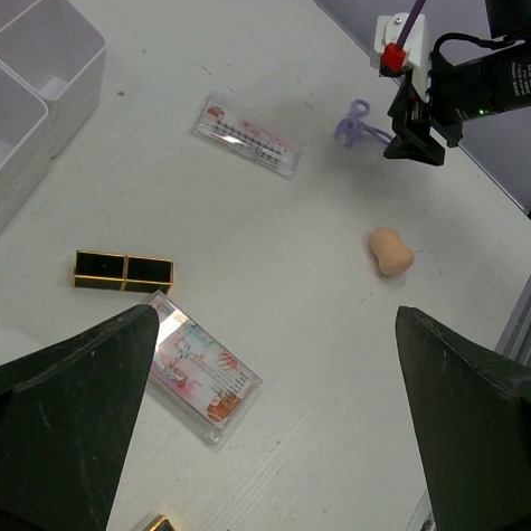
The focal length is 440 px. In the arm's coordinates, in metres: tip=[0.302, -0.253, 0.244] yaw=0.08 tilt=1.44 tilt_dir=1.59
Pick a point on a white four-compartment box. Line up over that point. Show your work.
White four-compartment box: at (16, 50)
Going straight down, the gripper lands at: (158, 430)
Offset right in the image ≈ -0.162 m
Offset up in the image ≈ 0.250 m
Image right, in the arm's axes = (cos(yaw), sin(yaw)) = (cos(0.08), sin(0.08)) = (0.997, 0.080)
Image up, in the arm's axes = (-sin(yaw), cos(yaw)) = (-0.080, 0.997)
Move = offset right × image right + offset up × image up = -0.162 × (0.997, 0.080) + 0.250 × (-0.080, 0.997) = (-0.182, 0.236) m
New position = tip + move = (0.302, -0.253) + (-0.182, 0.236) = (0.120, -0.017) m
Distance to move = √((-0.182)² + 0.236²) = 0.298 m
Lined up already (within 0.02 m)? 0.298 ≥ 0.02, so no
